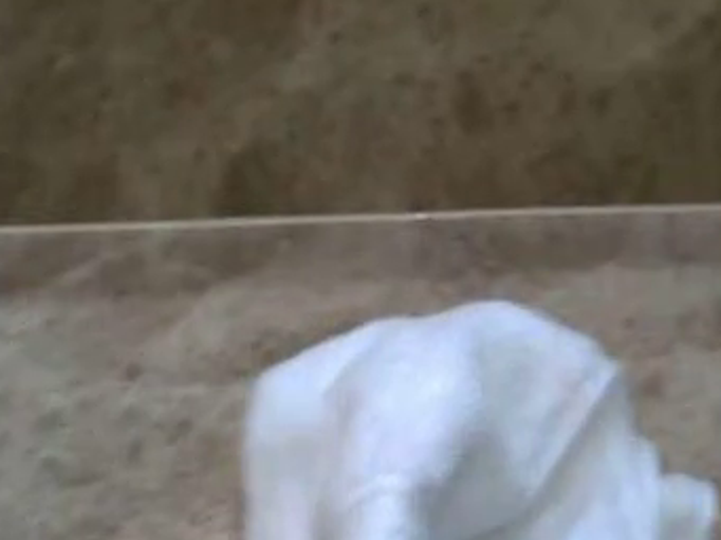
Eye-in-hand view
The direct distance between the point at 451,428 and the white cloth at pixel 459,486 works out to 13 millimeters.
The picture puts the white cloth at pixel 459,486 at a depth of 186 millimeters.
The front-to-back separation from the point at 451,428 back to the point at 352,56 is 180 millimeters.
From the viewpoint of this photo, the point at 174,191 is 399 millimeters away.
